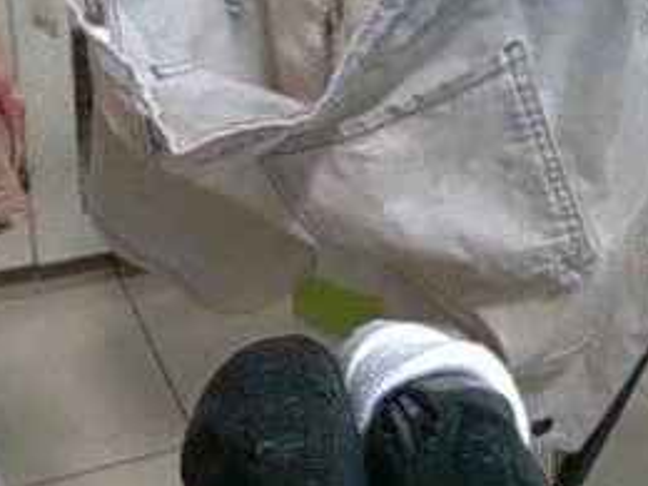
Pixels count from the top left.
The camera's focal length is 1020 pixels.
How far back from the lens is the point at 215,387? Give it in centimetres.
about 8.6 centimetres

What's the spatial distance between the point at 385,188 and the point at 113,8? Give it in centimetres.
about 16.9 centimetres

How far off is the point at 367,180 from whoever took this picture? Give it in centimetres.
about 55.0 centimetres

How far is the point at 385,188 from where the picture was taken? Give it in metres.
about 0.551 metres

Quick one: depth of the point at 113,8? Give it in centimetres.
about 52.6 centimetres

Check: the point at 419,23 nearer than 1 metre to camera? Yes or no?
yes

